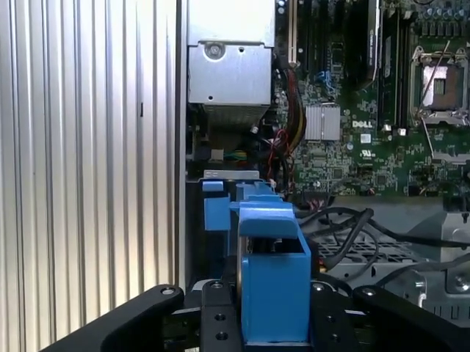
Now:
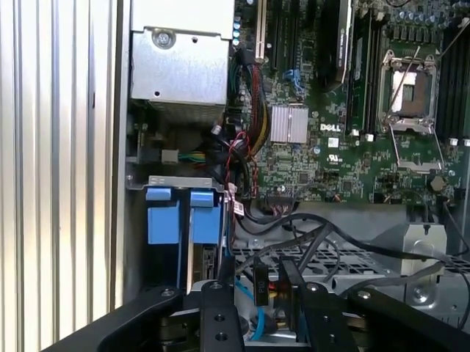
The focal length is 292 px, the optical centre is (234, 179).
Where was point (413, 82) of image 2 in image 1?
[444, 76]
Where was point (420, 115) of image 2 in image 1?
[453, 108]
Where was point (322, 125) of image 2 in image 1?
[354, 122]
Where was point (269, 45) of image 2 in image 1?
[300, 50]
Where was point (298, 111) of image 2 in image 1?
[330, 110]
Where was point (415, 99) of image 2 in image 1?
[447, 92]
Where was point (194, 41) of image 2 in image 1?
[241, 50]
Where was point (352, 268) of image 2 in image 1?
[391, 258]
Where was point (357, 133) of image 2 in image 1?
[389, 128]
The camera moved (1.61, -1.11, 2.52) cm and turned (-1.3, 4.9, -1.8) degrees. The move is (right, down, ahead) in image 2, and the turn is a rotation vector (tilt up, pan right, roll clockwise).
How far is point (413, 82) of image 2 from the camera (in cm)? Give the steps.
Match in image 1: (444, 76)
Lens distortion: small
Corrected for the turn = (444, 76) rotated by (1.3, -4.9, 1.8) degrees = (413, 80)
Disparity in y = 80 - 82 = -2 px, too small to triangulate
Depth by eye ~ 36.5 cm
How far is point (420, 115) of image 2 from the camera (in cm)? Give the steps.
Match in image 1: (453, 108)
Lens distortion: small
Corrected for the turn = (453, 108) rotated by (1.3, -4.9, 1.8) degrees = (419, 111)
Disparity in y = 111 - 115 = -4 px, too small to triangulate
Depth by eye ~ 36.8 cm
